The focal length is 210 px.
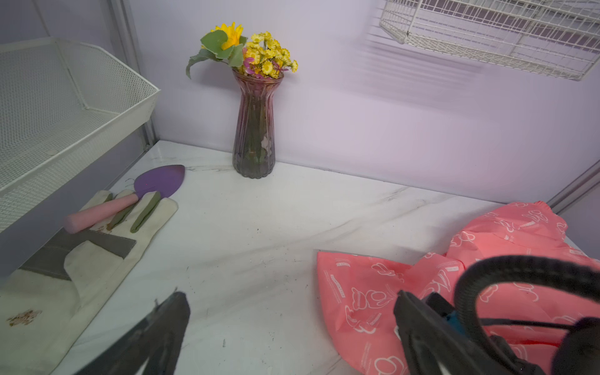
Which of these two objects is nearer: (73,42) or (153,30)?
(73,42)

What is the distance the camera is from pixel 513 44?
41.3 centimetres

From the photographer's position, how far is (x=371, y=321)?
11.25 inches

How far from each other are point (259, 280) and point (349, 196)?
0.299m

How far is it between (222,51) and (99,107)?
0.741 feet

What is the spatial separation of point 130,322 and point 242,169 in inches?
12.65

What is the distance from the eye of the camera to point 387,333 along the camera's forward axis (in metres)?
0.267

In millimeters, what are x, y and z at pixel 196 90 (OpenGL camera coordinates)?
(-241, 211, -502)

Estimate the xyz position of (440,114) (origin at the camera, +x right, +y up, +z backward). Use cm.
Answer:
(34.6, 15.8, -50.5)

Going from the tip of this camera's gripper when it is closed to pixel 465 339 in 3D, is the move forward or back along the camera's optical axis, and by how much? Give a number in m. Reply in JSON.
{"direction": "back", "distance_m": 0.026}

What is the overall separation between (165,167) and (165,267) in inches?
9.16

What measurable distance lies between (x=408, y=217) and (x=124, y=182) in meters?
0.644

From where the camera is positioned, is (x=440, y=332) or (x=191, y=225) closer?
(x=440, y=332)

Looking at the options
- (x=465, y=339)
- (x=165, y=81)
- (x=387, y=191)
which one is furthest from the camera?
(x=387, y=191)

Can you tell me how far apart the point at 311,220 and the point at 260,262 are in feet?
0.473

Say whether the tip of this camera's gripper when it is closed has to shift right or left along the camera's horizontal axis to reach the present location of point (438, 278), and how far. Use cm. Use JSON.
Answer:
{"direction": "right", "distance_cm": 23.4}

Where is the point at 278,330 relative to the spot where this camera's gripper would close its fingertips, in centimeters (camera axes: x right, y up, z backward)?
(-2.6, -14.0, -19.7)

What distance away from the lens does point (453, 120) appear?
0.511 meters

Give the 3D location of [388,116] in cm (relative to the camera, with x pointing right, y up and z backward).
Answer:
(22.5, 15.8, -51.5)

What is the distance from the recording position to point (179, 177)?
0.468 m

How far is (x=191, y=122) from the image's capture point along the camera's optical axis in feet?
1.804

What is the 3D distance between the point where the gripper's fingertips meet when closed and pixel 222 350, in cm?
24.4

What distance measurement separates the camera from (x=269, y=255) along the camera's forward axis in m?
0.375

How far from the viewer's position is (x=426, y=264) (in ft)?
1.227

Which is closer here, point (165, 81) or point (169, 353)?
point (169, 353)

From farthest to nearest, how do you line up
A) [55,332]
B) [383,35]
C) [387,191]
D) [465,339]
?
[387,191]
[383,35]
[55,332]
[465,339]

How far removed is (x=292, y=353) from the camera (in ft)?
0.910
